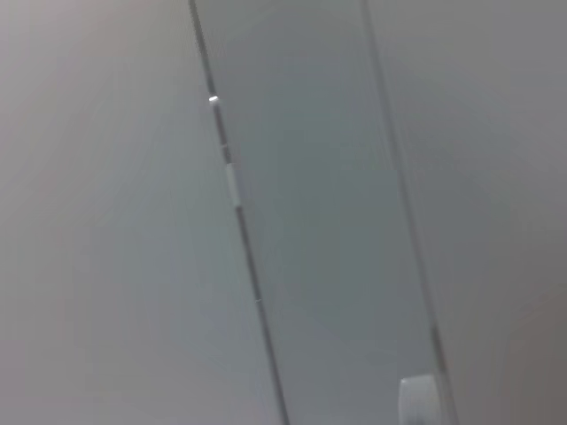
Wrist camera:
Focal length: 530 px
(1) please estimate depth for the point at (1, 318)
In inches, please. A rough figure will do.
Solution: 29 in
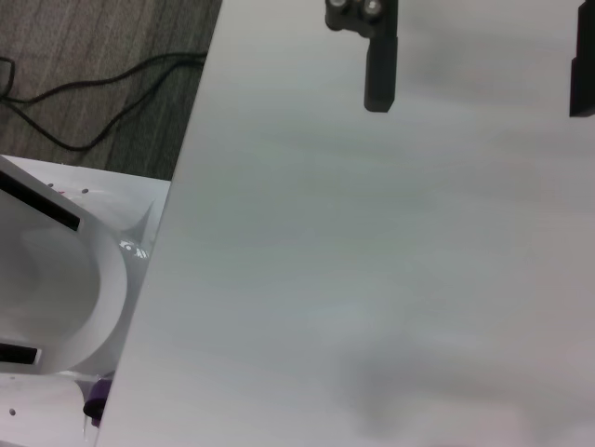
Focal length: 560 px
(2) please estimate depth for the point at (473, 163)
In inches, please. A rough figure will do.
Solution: 10 in
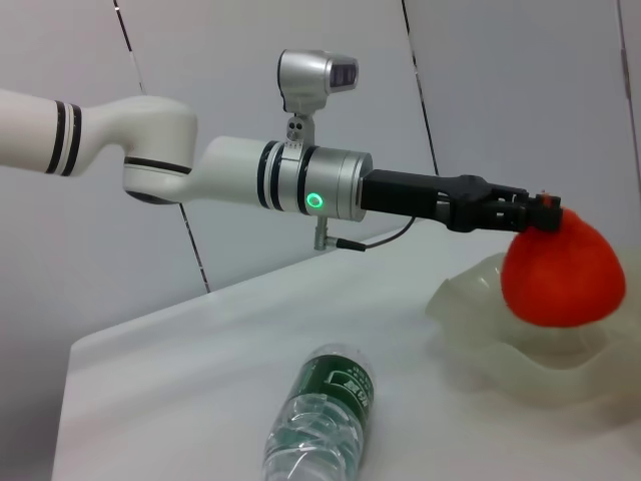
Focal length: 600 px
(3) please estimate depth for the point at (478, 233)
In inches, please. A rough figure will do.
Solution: 34 in
